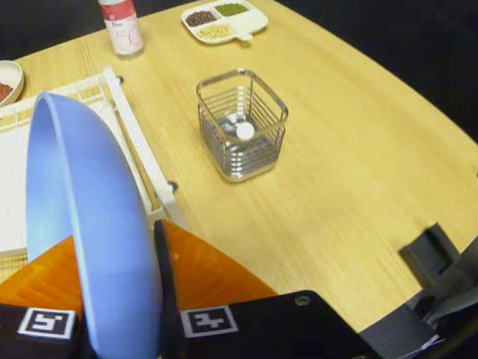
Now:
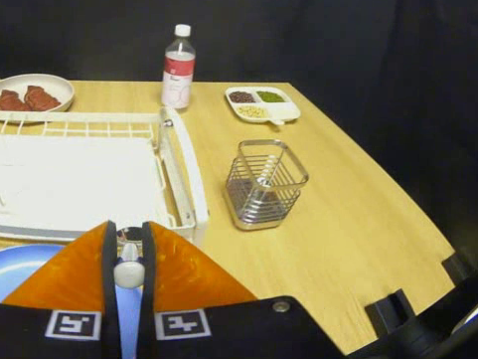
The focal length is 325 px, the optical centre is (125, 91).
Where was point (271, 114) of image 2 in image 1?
[236, 29]
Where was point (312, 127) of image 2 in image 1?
[287, 31]
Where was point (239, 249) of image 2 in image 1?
[234, 207]
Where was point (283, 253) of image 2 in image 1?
[287, 201]
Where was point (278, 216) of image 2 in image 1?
[270, 156]
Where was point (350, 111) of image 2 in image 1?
[326, 6]
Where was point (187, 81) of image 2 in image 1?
[132, 21]
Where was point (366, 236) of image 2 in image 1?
[380, 158]
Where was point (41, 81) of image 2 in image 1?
out of view
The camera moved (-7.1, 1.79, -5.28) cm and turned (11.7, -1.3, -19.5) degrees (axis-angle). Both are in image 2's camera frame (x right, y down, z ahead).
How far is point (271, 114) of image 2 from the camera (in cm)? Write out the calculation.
Same point in image 1: (236, 29)
Lens distortion: too large to triangulate
Estimated depth ~ 61.8 cm
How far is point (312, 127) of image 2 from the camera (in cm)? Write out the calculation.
Same point in image 1: (287, 31)
Lens distortion: too large to triangulate
Estimated depth ~ 60.1 cm
